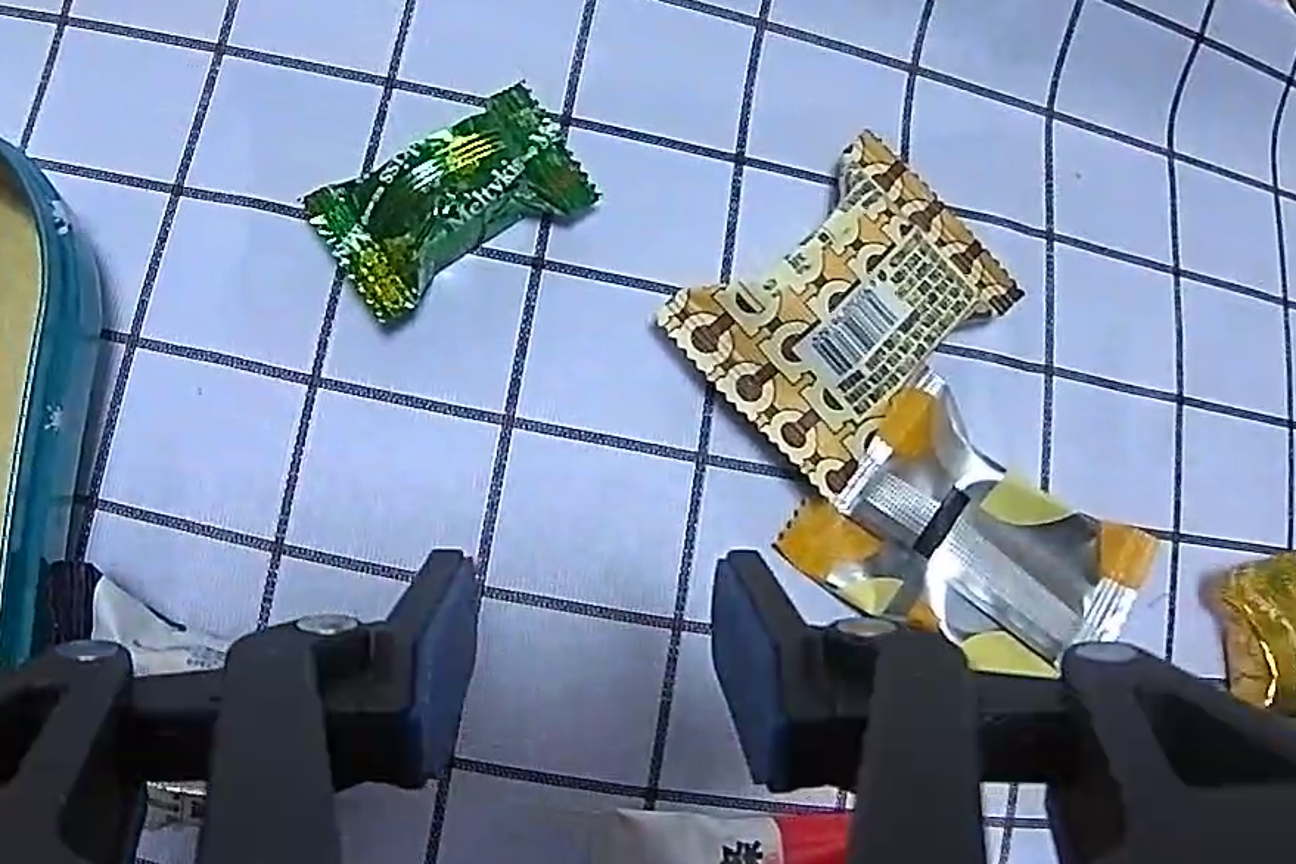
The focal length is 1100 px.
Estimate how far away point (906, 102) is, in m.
0.261
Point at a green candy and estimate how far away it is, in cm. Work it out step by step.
Position in the image: (447, 201)
Endpoints: (337, 270), (562, 135)
Size in pixels = √((562 - 337)² + (270 - 135)²) = 262 px
Physical size ≈ 5.7 cm
Distance = focal length · physical size / size in pixels = 1100 · 5.7 / 262 = 23.9 cm
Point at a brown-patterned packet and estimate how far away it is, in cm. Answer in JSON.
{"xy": [845, 311], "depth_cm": 22.1}
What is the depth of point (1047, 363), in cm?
24.8
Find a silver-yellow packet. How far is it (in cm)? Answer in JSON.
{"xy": [978, 547], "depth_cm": 21.4}
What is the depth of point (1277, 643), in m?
0.219
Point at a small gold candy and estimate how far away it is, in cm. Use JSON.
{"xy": [1268, 628], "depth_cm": 22.0}
